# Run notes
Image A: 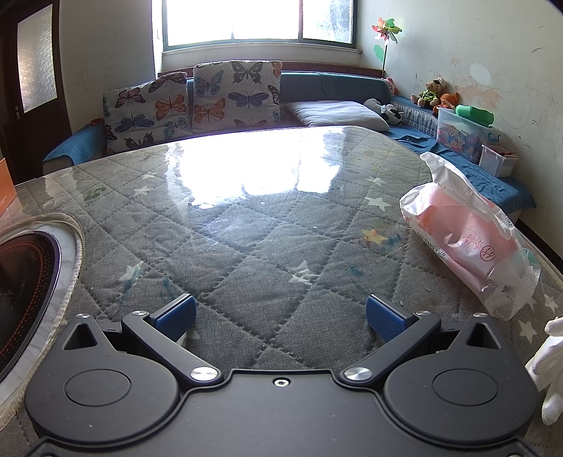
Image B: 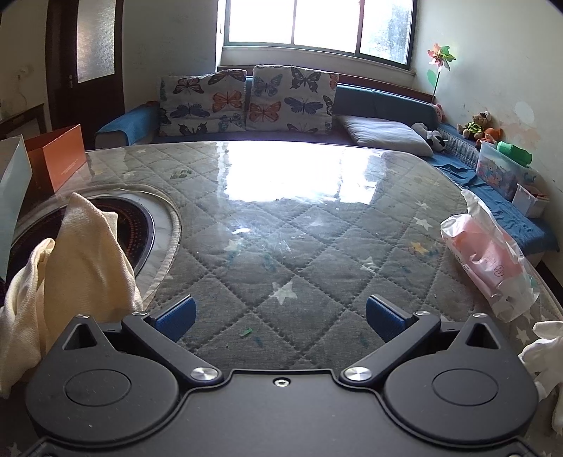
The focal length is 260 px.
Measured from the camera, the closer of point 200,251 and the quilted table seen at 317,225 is point 200,251.
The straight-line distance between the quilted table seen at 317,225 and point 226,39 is 2.675 m.
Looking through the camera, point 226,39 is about 2.055 m away.
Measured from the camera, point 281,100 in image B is 1.599 m away.
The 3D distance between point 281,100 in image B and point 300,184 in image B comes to 1.487 m.
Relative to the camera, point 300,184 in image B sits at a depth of 0.357 m.
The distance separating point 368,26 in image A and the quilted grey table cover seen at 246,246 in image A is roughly 3.065 m.
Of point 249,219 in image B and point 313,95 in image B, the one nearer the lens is point 249,219 in image B.
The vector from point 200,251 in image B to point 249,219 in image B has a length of 0.069 m.
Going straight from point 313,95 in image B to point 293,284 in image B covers 1.728 m.
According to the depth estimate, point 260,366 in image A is 0.123 m from the camera.
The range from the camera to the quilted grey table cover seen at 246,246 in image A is 0.200 m.
